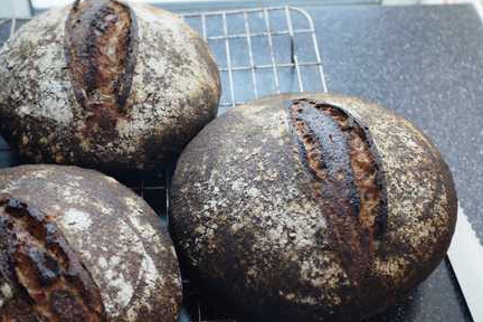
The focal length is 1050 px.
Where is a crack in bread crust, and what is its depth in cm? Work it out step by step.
Position in the image: (342, 180)
Edge pixels: (318, 102), (362, 283)
Apparent span = √((362 − 318)² + (283 − 102)²) = 186 px
Real span ≈ 13.4 cm
Depth = focal length × real span ÷ apparent span = 1050 × 13.4 ÷ 186 = 75.6 cm
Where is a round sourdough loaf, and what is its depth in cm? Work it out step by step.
Position in the image: (311, 210)
Edge pixels: (172, 217), (456, 204)
Apparent span = √((456 − 172)² + (217 − 204)²) = 284 px
Real span ≈ 20.5 cm
Depth = focal length × real span ÷ apparent span = 1050 × 20.5 ÷ 284 = 75.8 cm
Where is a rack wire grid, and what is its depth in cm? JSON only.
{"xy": [244, 79], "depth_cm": 101.4}
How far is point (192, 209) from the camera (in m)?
0.780
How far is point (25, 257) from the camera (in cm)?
71.6
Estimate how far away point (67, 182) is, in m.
0.777
